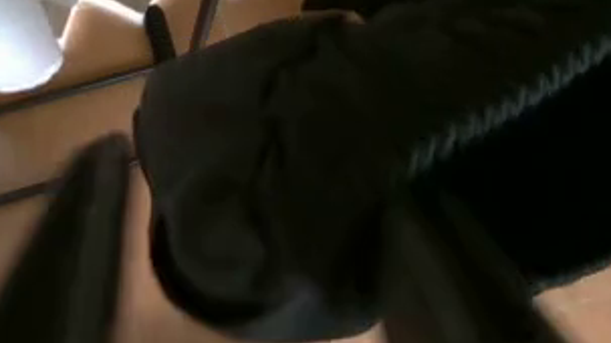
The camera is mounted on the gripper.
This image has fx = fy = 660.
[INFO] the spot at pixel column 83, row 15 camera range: 1.25 m.
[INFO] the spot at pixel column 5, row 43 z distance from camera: 0.73 m.
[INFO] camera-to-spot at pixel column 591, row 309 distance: 1.40 m.
